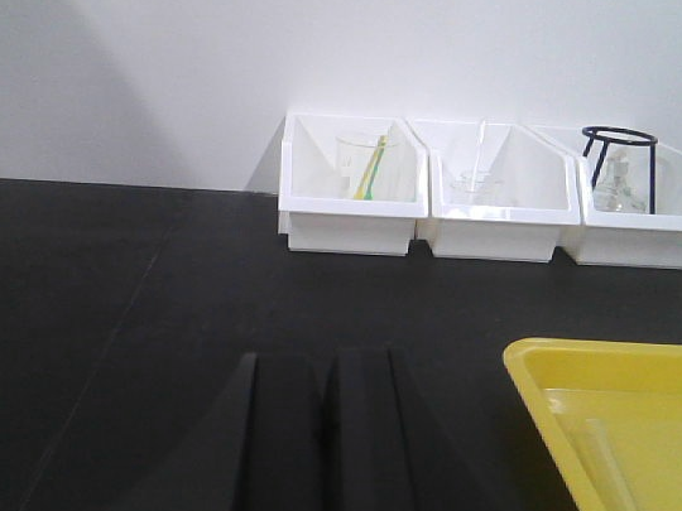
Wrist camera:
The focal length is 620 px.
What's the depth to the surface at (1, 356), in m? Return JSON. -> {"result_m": 0.457}
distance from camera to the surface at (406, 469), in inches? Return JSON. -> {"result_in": 3.3}
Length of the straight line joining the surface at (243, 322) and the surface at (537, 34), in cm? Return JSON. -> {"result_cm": 55.4}
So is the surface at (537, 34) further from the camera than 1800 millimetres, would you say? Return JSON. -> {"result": false}
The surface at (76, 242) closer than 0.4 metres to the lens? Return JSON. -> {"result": false}
